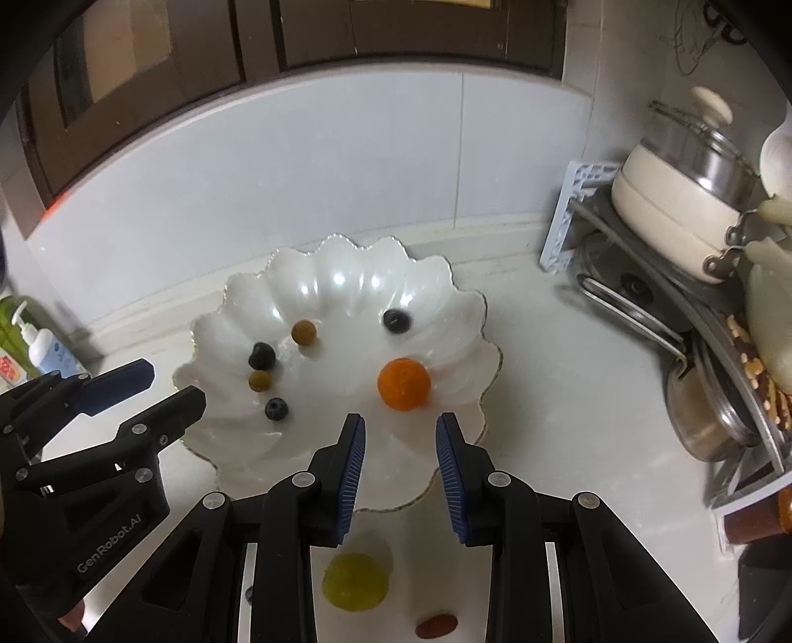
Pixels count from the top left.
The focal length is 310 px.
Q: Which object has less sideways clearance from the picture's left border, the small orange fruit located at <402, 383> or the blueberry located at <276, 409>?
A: the blueberry
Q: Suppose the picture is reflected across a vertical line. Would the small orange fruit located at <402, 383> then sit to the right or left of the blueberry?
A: left
